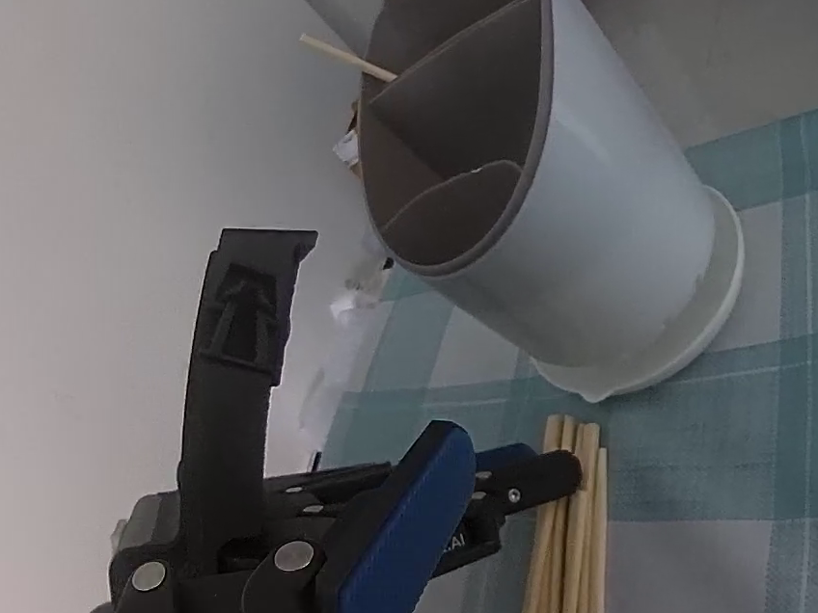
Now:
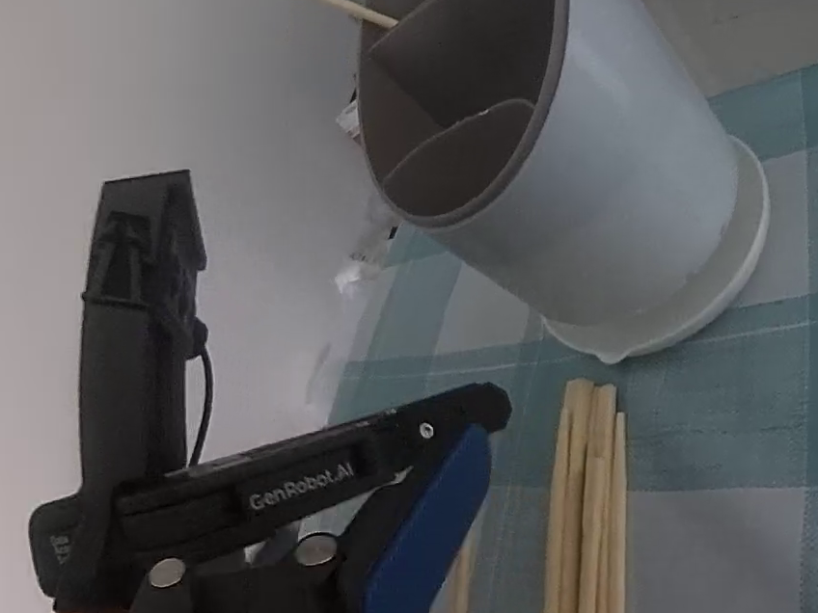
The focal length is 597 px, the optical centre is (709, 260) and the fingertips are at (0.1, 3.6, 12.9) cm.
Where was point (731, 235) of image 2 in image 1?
[707, 284]
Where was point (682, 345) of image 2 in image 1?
[661, 386]
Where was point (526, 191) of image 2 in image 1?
[514, 244]
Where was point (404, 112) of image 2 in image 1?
[401, 159]
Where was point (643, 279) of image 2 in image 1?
[625, 325]
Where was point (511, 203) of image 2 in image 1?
[501, 256]
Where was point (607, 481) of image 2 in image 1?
[589, 511]
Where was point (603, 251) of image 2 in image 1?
[586, 299]
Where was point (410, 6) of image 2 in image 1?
[407, 63]
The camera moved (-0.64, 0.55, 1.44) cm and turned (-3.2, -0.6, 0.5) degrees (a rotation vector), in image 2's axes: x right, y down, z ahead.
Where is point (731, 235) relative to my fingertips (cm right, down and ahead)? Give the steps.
In image 1: (707, 284)
Lens distortion: small
With the camera's turn undone = (707, 284) rotated by (3.2, 0.6, -0.5) degrees = (713, 251)
Parallax in x = 713 - 731 = -18 px
Pixels from centre = 713 - 709 = 4 px
Depth = (focal length × move right - pixels from centre × move ahead) / parallax = (597 × (-0.64) - 4 × 1.44) / (-18) = (-382.08 - 5.76) / (-18) = -387.84 / (-18) = 21.5 cm
Right of the camera = (x - centre x) × depth / focal length = (731 - 709) × 21.5 / 597 = 0.8 cm
Down from the camera = (y - centre y) × depth / focal length = (235 - 260) × 21.5 / 597 = -0.9 cm
From the fingertips = (right, down, depth) - fingertips = (0.8, -0.9, 21.5) - (0.1, 3.6, 12.9) = (0.7, -4.5, 8.6) cm
Would closing now pinch that exact spot? no
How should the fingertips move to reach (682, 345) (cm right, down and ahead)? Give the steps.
In image 1: (661, 386)
Lens distortion: too large to triangulate
Depth ≈ 22.7 cm
Right of the camera = (x - centre x) × depth / focal length = (682 - 709) × 22.7 / 597 = -1.0 cm
Down from the camera = (y - centre y) × depth / focal length = (345 - 260) × 22.7 / 597 = 3.2 cm
From the fingertips = (right, down, depth) - fingertips = (-1.0, 3.2, 22.7) - (0.1, 3.6, 12.9) = (-1.1, -0.4, 9.8) cm
Would closing now pinch that exact spot? no
